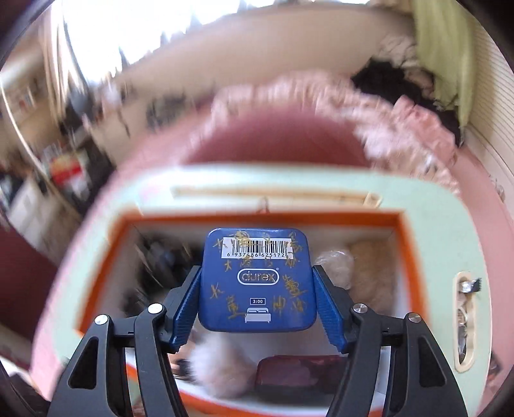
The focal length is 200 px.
[INFO] the blue tin located at (x=257, y=279) measured width: 6.1 centimeters
[INFO] true distance the pink quilt located at (x=402, y=128) to the blue tin located at (x=257, y=279): 50.7 centimeters
[INFO] the pink quilt located at (x=402, y=128) depth value: 35.4 centimeters
[INFO] the blue tin located at (x=257, y=279) camera depth: 10.1 centimeters
